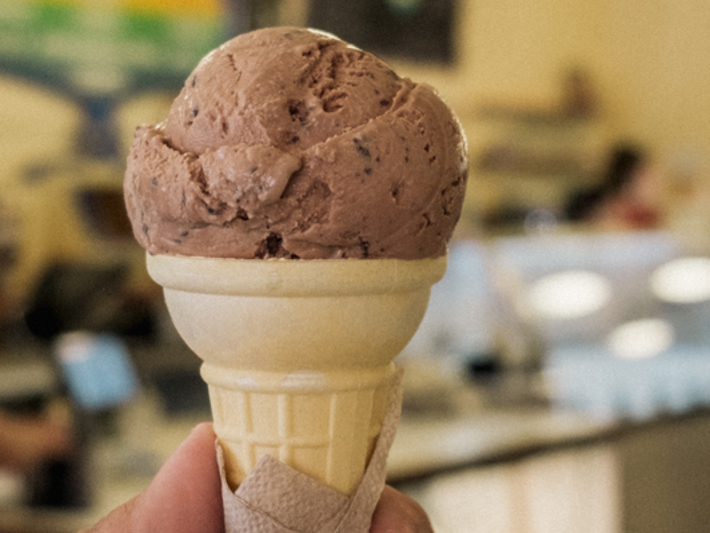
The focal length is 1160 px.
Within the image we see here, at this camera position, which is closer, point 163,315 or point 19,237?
point 163,315

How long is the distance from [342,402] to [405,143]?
0.60 feet

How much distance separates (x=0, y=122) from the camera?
6221mm

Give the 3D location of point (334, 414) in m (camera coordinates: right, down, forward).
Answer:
(-0.01, 0.10, 0.80)

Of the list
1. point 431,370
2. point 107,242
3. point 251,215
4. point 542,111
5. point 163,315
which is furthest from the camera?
point 542,111

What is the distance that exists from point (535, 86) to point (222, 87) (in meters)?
9.06

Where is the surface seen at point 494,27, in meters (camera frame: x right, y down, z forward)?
(1.07, -1.84, 9.13)

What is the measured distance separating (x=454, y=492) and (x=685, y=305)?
7.23 ft

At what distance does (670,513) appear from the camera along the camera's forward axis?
14.6 ft

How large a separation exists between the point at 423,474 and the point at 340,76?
2470 mm

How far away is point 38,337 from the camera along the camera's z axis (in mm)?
5388

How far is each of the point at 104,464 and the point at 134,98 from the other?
4.28 metres

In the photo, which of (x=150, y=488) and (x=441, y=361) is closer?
(x=150, y=488)

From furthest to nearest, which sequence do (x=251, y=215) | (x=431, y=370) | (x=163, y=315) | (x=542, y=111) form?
(x=542, y=111) > (x=163, y=315) > (x=431, y=370) > (x=251, y=215)

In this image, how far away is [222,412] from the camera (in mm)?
815

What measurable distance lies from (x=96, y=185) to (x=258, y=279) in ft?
19.3

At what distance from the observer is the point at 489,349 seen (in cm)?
424

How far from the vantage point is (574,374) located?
15.2 ft

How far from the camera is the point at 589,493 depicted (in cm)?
397

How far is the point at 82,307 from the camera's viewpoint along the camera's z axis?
5182mm

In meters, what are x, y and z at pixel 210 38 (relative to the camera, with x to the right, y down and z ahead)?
(-0.87, -1.36, 6.97)

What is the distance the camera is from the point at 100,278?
534 cm
